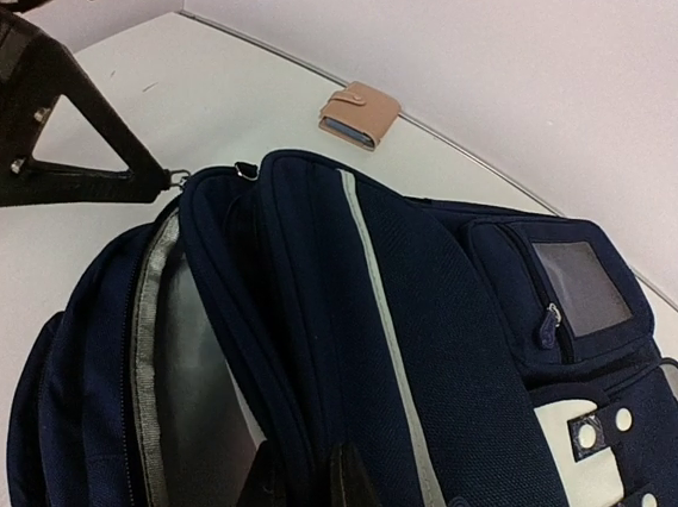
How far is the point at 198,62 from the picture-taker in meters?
0.485

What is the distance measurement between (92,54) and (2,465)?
50.7 cm

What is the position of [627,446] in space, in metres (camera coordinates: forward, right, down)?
(0.187, 0.175, 0.116)

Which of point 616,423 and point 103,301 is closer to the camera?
point 103,301

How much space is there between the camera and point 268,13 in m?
0.551

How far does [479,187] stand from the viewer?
1.592 feet

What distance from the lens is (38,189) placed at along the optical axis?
127 millimetres

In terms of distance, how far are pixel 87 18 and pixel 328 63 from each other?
14.43 inches

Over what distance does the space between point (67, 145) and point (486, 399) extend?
42.4 cm

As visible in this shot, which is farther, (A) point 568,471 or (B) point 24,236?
(B) point 24,236

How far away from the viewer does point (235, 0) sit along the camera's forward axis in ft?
1.830

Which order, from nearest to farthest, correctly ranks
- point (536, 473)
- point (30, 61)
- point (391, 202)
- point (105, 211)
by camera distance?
1. point (30, 61)
2. point (536, 473)
3. point (391, 202)
4. point (105, 211)

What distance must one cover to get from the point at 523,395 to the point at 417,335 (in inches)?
2.48

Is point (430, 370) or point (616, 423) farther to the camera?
point (616, 423)

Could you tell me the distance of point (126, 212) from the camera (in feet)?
1.061

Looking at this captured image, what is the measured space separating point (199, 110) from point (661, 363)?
1.656ft

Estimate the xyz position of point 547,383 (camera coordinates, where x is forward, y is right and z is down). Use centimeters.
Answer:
(20.9, 12.1, 7.5)

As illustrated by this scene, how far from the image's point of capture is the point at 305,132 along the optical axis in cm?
45.1

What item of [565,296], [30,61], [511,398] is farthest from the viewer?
[565,296]

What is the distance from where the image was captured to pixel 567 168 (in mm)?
501

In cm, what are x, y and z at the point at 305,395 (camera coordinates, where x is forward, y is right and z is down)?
(9.2, -0.8, 3.3)

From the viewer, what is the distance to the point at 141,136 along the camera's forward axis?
38.1cm

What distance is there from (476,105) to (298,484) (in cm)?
53.8
